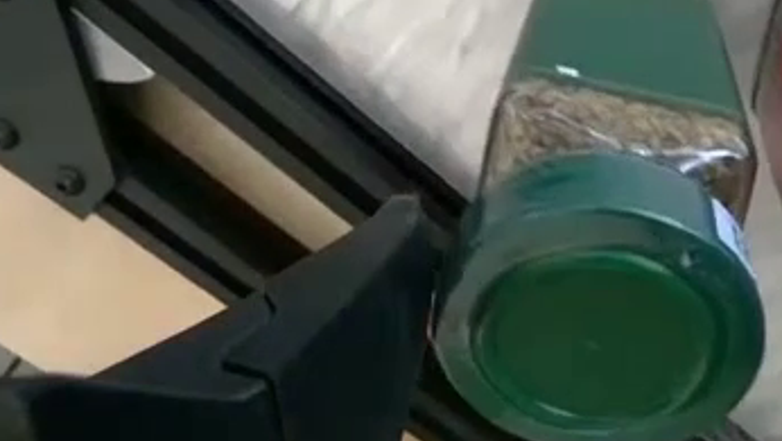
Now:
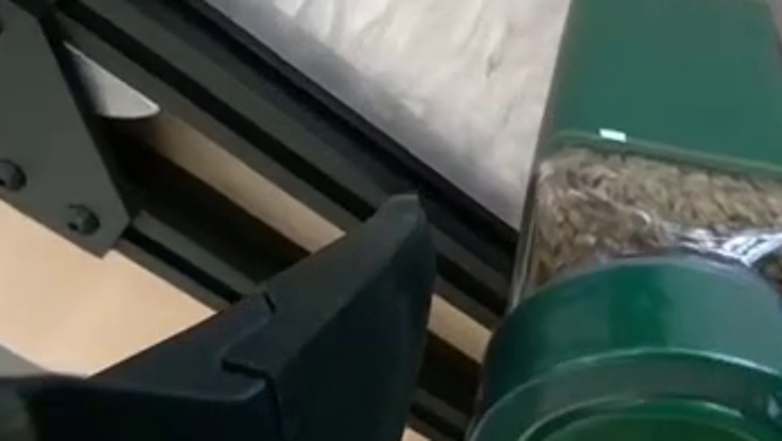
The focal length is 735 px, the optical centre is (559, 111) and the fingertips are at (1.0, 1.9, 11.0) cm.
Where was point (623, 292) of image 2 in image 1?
[575, 172]
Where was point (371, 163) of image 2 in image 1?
[350, 137]
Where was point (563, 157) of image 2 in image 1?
[525, 83]
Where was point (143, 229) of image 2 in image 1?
[127, 193]
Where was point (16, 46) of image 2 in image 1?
[27, 9]
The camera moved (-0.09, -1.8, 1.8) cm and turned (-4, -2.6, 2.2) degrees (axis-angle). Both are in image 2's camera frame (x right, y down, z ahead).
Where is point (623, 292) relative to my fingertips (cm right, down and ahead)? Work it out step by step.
Match in image 1: (575, 172)
Lens distortion: small
Without the rotation = (575, 172) rotated by (4, 2.6, -2.2) degrees = (610, 119)
Disparity in y = 119 − 292 = -173 px
Pixels from centre = 119 − 111 = 8 px
Depth = (focal length × move down − pixels from centre × move ahead) ÷ disparity = (735 × (-1.8) − 8 × 1.8) ÷ (-173) = (-1323 − 14.4) ÷ (-173) = -1337.4 ÷ (-173) = 7.7 cm
Right of the camera = (x − centre x) × depth ÷ focal length = (623 − 559) × 7.7 ÷ 735 = 0.7 cm
Down from the camera = (y − centre y) × depth ÷ focal length = (292 − 111) × 7.7 ÷ 735 = 1.9 cm
From the fingertips = (right, down, depth) − fingertips = (0.7, 1.9, 7.7) − (1.0, 1.9, 11.0) = (-0.3, 0.0, -3.3) cm
Between the fingers? maybe
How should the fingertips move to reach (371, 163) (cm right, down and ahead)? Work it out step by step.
Match in image 1: (350, 137)
Lens distortion: small
Without the rotation = (350, 137) rotated by (4, 2.6, -2.2) degrees = (386, 93)
Disparity in y = 93 − 163 = -70 px
Pixels from centre = 93 − 111 = -18 px
Depth = (focal length × move down − pixels from centre × move ahead) ÷ disparity = (735 × (-1.8) − (-18) × 1.8) ÷ (-70) = (-1323 − (-32.4)) ÷ (-70) = -1290.6 ÷ (-70) = 18.4 cm
Right of the camera = (x − centre x) × depth ÷ focal length = (371 − 559) × 18.4 ÷ 735 = -4.7 cm
Down from the camera = (y − centre y) × depth ÷ focal length = (163 − 111) × 18.4 ÷ 735 = 1.3 cm
From the fingertips = (right, down, depth) − fingertips = (-4.7, 1.3, 18.4) − (1.0, 1.9, 11.0) = (-5.7, -0.6, 7.4) cm
Between the fingers? no
